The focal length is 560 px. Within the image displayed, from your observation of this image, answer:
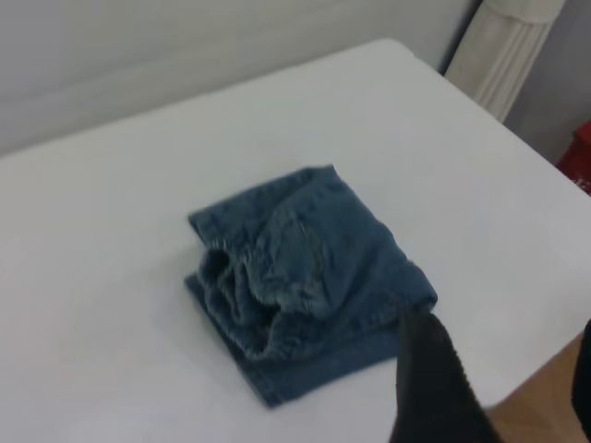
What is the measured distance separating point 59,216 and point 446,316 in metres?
0.49

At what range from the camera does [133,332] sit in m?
0.62

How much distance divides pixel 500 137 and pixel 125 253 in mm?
627

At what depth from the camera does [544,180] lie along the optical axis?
35.33 inches

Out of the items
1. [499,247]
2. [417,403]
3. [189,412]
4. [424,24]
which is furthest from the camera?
[424,24]

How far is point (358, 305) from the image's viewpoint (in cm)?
64.7

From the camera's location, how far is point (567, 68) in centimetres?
140.7

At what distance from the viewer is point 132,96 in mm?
832

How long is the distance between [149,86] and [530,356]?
63.6cm

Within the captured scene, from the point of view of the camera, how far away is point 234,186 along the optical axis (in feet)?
2.54

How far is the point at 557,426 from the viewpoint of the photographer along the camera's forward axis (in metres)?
0.64

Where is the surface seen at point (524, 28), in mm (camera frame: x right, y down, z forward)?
(475, -424, 1212)

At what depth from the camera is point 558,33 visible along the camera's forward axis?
1379mm

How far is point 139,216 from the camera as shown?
0.72 meters

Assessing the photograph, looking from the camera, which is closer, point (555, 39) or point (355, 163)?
point (355, 163)

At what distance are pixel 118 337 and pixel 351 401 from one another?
260 millimetres

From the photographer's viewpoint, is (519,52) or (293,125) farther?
(519,52)

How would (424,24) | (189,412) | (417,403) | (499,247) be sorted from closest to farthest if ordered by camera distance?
(417,403), (189,412), (499,247), (424,24)

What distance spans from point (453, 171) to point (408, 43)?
0.43 meters

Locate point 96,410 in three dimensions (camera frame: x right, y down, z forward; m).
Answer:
(-0.200, 0.179, 0.560)

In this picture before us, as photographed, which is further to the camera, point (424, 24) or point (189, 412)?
point (424, 24)

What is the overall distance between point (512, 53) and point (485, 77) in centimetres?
7.6

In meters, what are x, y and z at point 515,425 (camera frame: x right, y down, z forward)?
(0.238, 0.220, 0.634)
